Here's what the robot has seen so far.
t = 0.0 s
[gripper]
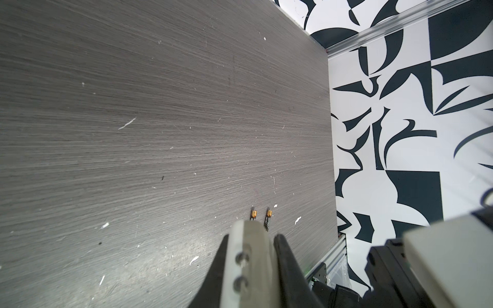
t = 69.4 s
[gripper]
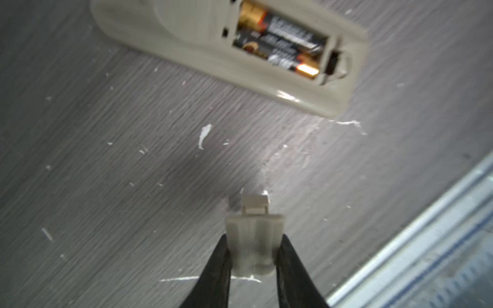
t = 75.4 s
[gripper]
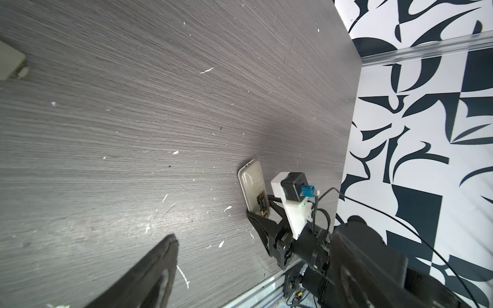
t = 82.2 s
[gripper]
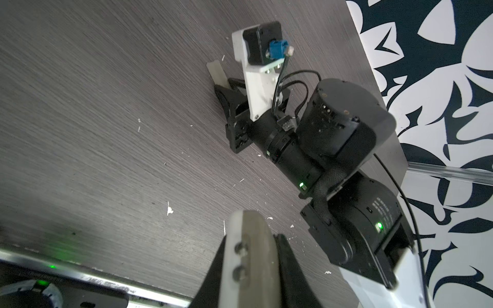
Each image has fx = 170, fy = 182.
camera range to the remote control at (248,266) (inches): 2
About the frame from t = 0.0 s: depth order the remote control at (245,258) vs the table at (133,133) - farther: table
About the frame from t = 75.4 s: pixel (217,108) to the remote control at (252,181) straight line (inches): 5
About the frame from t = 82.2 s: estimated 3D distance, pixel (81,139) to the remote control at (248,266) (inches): 10
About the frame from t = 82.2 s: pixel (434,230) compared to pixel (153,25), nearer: pixel (153,25)
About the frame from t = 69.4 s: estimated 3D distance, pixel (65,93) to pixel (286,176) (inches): 5
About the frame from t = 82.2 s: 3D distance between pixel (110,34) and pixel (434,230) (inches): 42
